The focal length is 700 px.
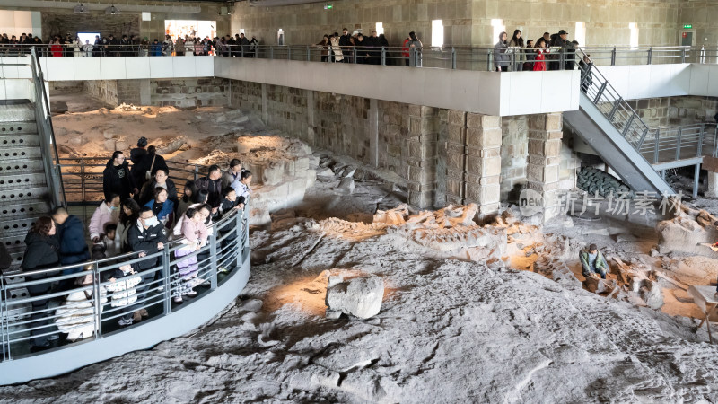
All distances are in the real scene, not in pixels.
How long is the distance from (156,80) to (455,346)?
2583 centimetres

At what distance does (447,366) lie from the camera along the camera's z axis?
302 inches

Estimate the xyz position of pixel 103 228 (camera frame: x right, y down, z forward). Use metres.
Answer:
(-3.06, 0.32, 8.42)

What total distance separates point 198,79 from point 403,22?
577 inches

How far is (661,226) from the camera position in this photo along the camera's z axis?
15539 millimetres

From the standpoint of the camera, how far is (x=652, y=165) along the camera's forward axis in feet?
57.1

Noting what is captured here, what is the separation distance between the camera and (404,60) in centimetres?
1883

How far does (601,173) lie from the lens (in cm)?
2061

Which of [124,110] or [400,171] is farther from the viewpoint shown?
[124,110]

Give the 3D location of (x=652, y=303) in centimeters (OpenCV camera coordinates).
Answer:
(513, 178, 1228)

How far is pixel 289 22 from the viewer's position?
26.7 metres

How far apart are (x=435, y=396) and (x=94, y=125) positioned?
20399 millimetres

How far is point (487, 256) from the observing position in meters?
12.7

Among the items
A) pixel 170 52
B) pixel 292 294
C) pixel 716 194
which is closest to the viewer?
pixel 292 294

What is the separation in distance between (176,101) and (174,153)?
10333mm

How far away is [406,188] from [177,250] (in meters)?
11.2

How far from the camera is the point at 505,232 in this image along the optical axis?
13.9 meters

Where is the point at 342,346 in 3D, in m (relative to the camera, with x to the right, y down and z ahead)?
(-0.18, 1.60, 7.79)

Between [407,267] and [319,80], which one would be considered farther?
[319,80]

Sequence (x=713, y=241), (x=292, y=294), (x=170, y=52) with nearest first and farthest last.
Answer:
(x=292, y=294), (x=713, y=241), (x=170, y=52)

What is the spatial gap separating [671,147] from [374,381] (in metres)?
15.3

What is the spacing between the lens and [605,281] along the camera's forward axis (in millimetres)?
12750

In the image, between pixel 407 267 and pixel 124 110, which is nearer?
pixel 407 267
